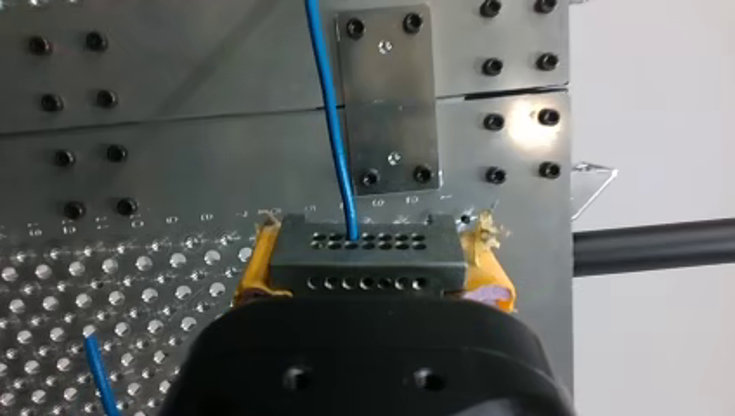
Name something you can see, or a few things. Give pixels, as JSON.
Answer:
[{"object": "grey connector", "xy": [364, 252]}]

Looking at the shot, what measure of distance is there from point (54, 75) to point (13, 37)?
0.098 ft

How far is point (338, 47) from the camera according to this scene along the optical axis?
0.302m

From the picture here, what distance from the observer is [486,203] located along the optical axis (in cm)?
32.4

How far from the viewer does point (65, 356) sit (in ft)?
1.059

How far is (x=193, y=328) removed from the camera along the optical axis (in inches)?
12.64

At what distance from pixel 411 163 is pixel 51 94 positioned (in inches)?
8.17

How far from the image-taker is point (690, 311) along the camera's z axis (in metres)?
0.371

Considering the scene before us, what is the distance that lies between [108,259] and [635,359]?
0.361 metres

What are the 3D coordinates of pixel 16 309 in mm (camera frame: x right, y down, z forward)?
(-213, 52, 316)

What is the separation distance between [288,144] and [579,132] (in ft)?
0.601

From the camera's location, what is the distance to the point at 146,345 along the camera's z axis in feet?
1.057

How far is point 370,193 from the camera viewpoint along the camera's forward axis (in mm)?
309

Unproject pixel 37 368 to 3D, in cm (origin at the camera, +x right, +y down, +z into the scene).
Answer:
(-20.6, 9.0, 32.4)

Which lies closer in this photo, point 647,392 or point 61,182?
point 61,182

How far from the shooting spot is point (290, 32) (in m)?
0.293
